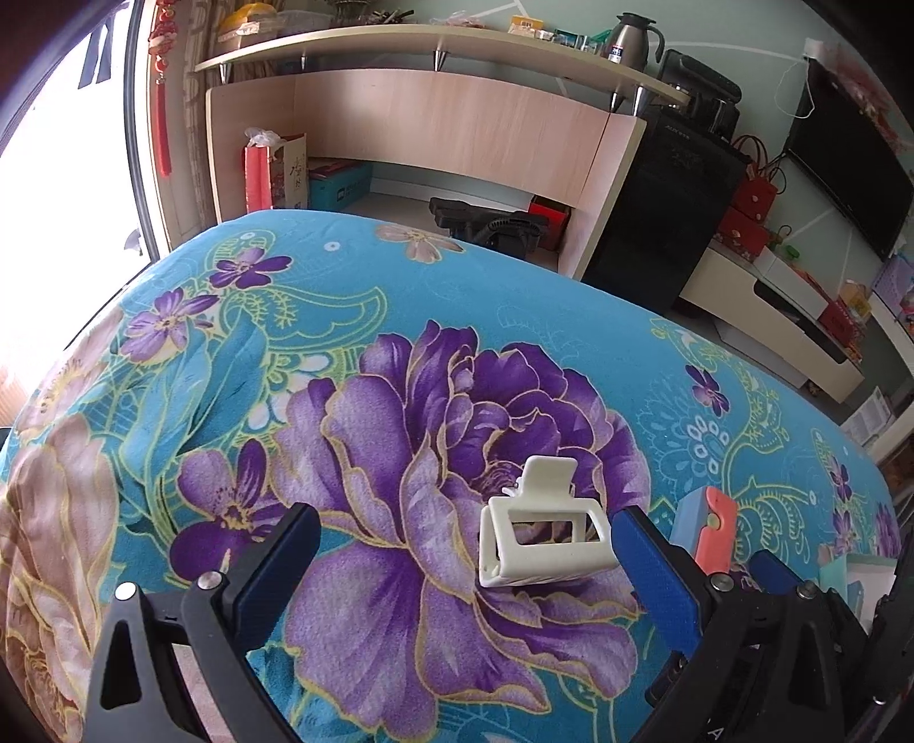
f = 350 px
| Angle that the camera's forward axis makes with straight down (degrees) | 43° |
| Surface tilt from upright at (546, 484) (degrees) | 48° |
